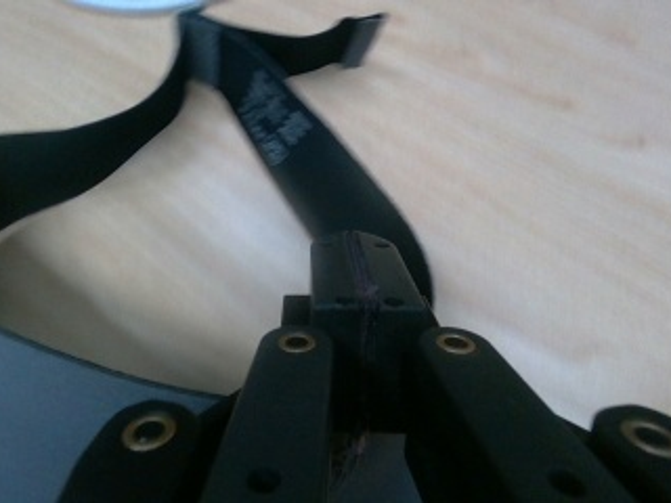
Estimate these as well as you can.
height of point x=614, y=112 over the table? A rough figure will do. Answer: Approximately 0 mm.
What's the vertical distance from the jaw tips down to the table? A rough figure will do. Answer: Approximately 42 mm.
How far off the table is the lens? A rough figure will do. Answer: Approximately 146 mm.
